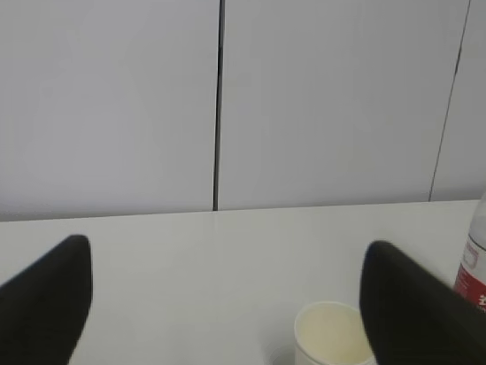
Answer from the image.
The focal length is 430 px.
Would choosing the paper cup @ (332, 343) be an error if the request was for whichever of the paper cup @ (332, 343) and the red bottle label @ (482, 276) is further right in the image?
Yes
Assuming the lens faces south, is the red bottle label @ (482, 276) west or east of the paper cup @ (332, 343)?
West
